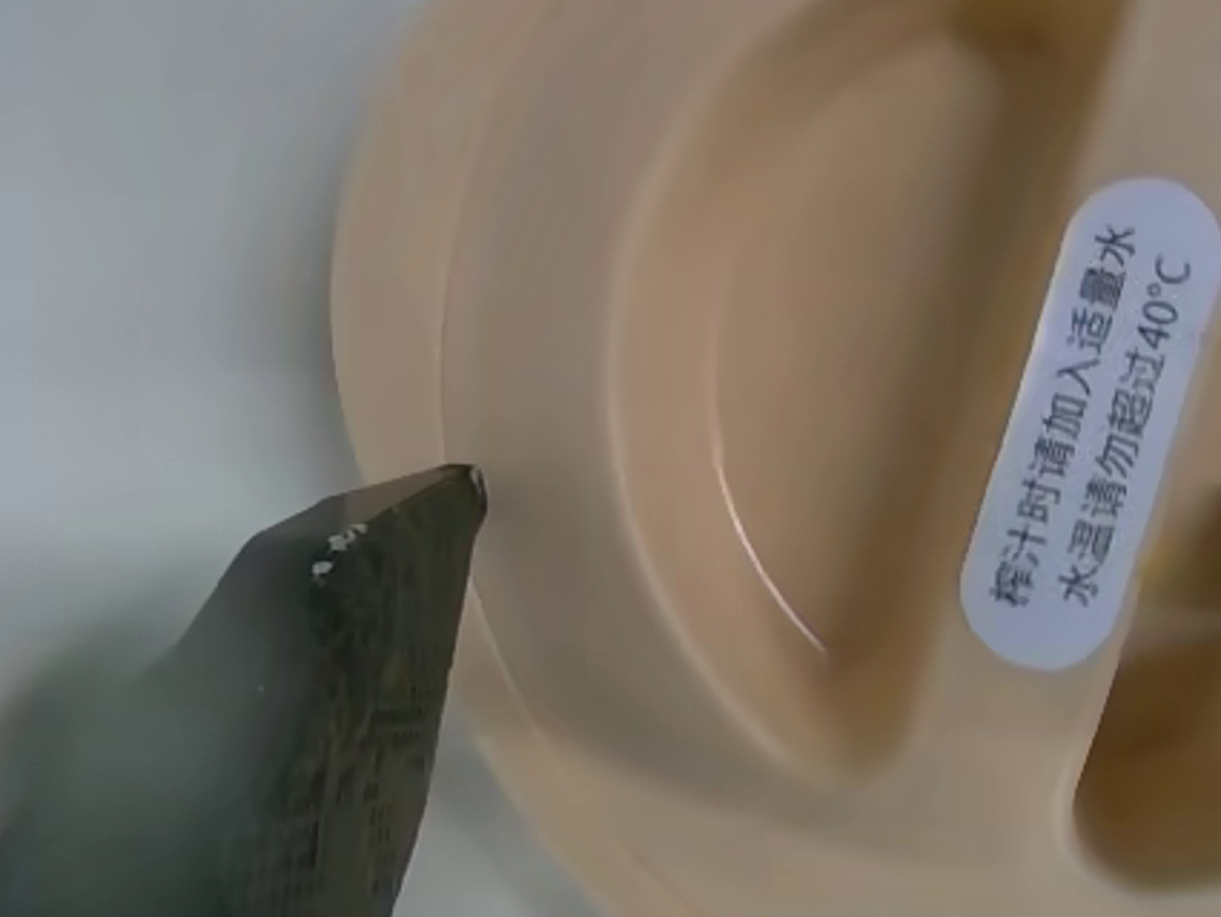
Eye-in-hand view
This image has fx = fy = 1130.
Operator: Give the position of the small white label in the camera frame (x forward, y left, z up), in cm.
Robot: (8.5, -2.3, -0.6)
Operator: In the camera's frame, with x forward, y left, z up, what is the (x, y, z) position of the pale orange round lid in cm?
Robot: (10.1, -1.6, 3.1)
